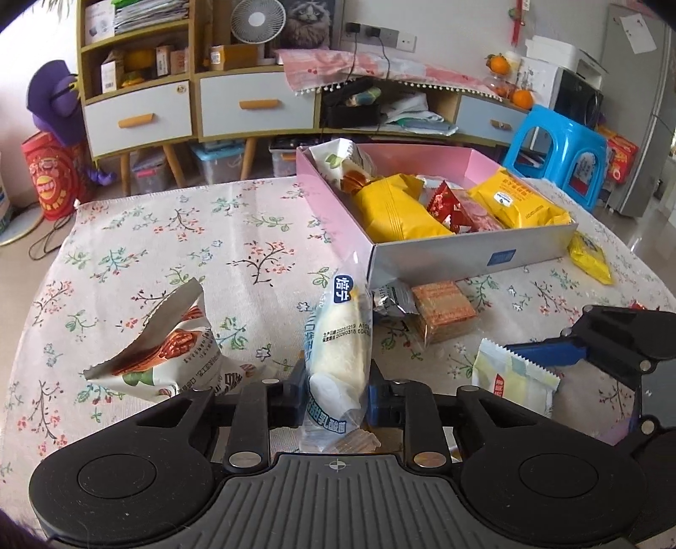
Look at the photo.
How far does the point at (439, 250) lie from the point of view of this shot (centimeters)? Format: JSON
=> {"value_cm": 20.9}
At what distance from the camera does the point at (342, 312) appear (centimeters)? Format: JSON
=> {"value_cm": 13.0}
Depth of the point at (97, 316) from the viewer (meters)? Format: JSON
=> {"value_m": 0.186}
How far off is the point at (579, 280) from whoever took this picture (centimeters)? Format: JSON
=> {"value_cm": 26.7}
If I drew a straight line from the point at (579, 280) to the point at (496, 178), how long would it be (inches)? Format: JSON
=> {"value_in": 5.8}
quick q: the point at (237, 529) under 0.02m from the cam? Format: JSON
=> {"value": false}
